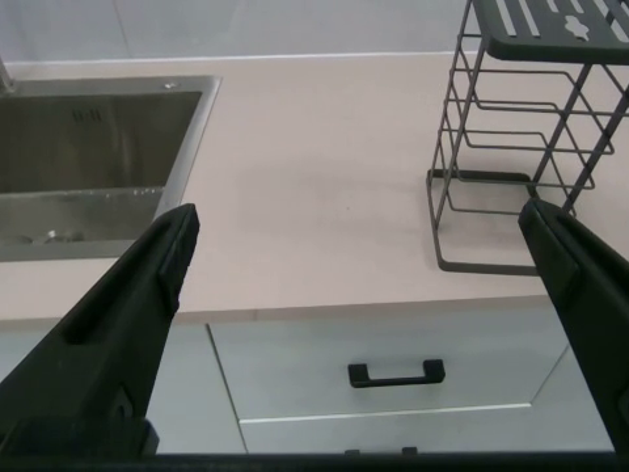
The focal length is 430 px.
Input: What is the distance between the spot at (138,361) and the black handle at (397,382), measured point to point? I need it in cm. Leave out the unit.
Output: 43.1
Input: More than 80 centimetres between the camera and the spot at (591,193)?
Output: No
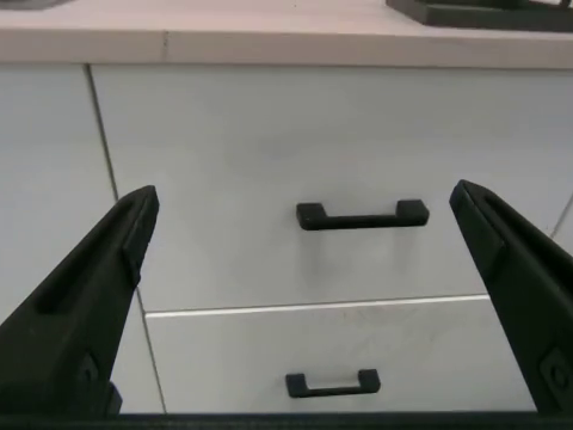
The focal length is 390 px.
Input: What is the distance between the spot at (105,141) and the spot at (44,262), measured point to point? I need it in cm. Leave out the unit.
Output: 12.4
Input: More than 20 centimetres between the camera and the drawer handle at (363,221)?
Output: Yes
